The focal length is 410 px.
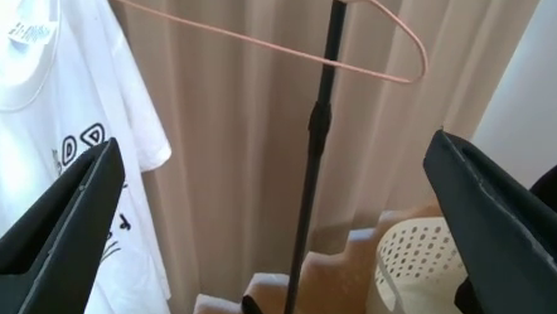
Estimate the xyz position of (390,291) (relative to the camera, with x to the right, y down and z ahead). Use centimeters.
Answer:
(29.6, 36.3, 111.0)

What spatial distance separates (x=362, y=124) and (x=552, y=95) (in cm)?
63.8

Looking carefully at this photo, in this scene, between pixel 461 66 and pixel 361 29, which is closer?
pixel 361 29

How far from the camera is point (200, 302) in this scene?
4.083 ft

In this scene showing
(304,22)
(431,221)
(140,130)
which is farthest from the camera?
(431,221)

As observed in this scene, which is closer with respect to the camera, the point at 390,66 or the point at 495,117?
the point at 390,66

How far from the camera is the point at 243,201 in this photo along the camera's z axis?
0.998 meters

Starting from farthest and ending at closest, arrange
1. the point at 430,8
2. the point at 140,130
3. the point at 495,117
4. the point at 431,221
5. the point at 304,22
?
the point at 495,117, the point at 431,221, the point at 430,8, the point at 304,22, the point at 140,130

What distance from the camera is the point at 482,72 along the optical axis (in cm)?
130.6

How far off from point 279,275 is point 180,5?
37.21 inches

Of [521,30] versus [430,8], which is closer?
[430,8]

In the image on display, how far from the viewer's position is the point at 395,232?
1.160m

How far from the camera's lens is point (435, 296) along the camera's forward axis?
1.296m

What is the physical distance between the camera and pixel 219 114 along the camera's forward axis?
0.823 meters

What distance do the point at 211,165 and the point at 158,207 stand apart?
0.156m

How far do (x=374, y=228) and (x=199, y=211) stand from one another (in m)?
0.765

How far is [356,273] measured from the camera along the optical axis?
4.572 ft

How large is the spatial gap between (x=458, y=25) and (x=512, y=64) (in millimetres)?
383

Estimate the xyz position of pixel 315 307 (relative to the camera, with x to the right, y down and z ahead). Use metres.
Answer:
(0.113, 0.470, 1.275)

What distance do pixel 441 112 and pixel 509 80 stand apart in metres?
0.266

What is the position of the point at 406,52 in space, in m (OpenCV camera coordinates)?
(0.306, -0.253, 1.019)

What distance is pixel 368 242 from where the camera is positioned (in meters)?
1.506

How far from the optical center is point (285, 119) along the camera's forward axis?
96.3 centimetres
